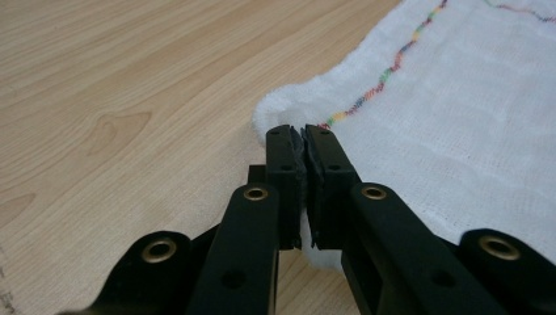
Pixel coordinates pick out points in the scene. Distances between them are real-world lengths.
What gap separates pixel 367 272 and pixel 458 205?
0.098 metres

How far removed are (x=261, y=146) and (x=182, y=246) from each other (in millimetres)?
93

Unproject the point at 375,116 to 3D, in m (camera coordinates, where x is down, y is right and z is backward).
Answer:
(-0.025, 0.057, -0.168)

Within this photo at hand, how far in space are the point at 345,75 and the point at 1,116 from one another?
0.652 ft

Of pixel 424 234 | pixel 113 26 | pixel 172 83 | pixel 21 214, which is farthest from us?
pixel 113 26

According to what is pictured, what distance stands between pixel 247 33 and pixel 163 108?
0.267ft

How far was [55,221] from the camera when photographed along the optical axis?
0.128 metres

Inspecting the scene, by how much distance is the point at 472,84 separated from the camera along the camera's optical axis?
18.5 centimetres

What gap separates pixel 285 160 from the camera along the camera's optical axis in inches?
3.44

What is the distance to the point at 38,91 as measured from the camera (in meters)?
0.165

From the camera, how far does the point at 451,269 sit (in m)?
0.052

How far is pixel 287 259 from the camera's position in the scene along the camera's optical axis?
12.6cm

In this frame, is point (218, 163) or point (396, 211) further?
point (218, 163)

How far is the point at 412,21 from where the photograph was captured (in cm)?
21.6

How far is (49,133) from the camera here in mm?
151

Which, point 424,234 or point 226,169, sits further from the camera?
point 226,169

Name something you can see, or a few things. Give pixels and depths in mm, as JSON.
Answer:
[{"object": "cloth", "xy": [472, 118], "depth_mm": 171}]

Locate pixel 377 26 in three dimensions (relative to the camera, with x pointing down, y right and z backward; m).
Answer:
(-0.097, 0.073, -0.210)
